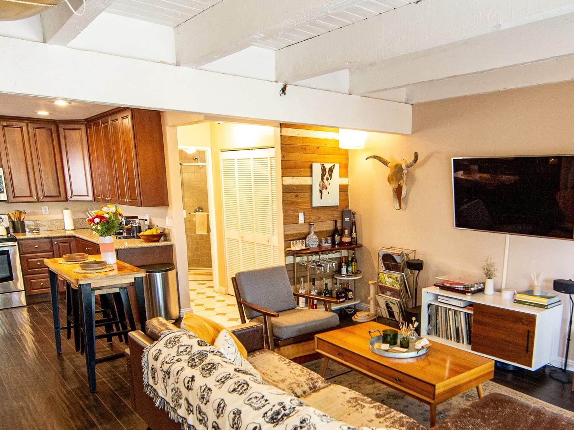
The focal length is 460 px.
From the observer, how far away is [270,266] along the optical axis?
197 inches

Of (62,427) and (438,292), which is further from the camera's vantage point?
(438,292)

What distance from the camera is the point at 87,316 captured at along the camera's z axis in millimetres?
3526

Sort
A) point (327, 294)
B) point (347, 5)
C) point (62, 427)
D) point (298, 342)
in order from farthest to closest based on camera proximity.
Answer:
point (327, 294) > point (298, 342) > point (62, 427) > point (347, 5)

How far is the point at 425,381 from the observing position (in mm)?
2551

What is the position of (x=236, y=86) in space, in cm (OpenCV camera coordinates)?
(-30, -82, 330)

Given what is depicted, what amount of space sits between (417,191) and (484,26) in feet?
9.60

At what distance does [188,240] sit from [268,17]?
633 centimetres

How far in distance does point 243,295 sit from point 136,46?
2.04m

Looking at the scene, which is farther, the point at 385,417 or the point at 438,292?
the point at 438,292

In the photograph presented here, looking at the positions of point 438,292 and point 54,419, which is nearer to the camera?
point 54,419

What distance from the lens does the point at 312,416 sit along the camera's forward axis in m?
1.52

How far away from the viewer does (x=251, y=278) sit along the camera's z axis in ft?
13.5

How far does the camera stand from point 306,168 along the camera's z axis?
540 centimetres

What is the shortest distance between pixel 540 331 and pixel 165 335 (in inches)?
110

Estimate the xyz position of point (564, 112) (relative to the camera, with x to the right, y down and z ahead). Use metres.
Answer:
(2.26, -0.82, 3.55)

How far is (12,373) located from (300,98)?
322 cm

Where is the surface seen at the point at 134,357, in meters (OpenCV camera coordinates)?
(-0.85, 0.84, 2.70)

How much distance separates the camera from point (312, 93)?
378 cm

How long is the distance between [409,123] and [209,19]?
2.67 metres

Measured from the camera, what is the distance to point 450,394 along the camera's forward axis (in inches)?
101

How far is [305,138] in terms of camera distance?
5.39 metres

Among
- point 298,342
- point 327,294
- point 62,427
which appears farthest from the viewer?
point 327,294
